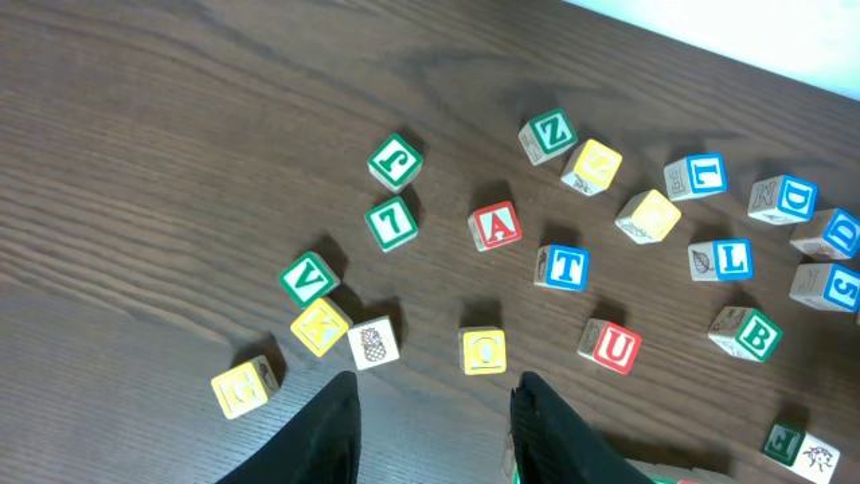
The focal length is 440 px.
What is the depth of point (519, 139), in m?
0.359
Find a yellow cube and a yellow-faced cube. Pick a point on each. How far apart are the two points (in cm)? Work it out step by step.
Yellow cube: at (595, 160), depth ~ 33.1 cm
Yellow-faced cube: at (324, 323), depth ~ 30.5 cm
Difference in the image plane ~ 23.2 cm
Depth difference = 33.1 - 30.5 = 2.6 cm
Straight-line distance = sqrt(difference in the image plane**2 + depth difference**2) = sqrt(23.2**2 + 2.6**2) = 23.3 cm
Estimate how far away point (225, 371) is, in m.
0.326
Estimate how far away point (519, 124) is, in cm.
36.1
